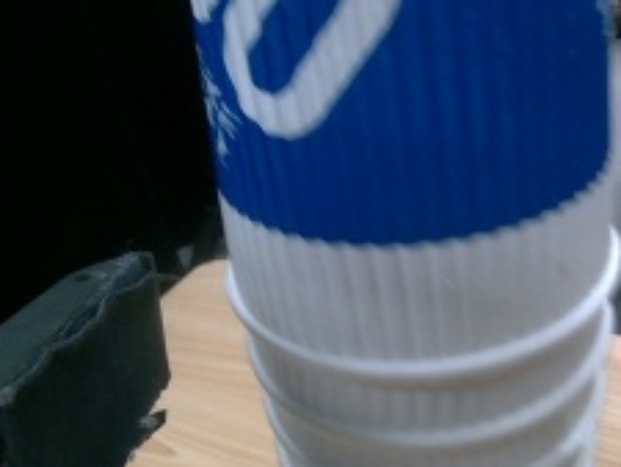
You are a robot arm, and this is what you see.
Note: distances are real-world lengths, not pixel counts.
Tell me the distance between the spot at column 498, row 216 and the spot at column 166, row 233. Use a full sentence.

The actual distance between the spot at column 498, row 216 and the spot at column 166, row 233 is close to 1.361 m.

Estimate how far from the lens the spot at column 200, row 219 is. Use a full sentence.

The distance from the camera to the spot at column 200, row 219 comes out to 1.471 m.

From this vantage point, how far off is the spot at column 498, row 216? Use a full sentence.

In this image, the depth of the spot at column 498, row 216 is roughly 0.091 m.

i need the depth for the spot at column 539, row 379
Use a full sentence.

Measured from the camera, the spot at column 539, row 379 is 0.104 m away.

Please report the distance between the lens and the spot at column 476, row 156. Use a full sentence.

From the lens, the spot at column 476, row 156 is about 0.088 m away.

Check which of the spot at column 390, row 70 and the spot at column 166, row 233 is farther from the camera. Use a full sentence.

Of the spot at column 390, row 70 and the spot at column 166, row 233, the more distant from the viewpoint is the spot at column 166, row 233.

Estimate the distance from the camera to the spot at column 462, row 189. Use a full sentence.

Looking through the camera, the spot at column 462, row 189 is about 0.089 m away.

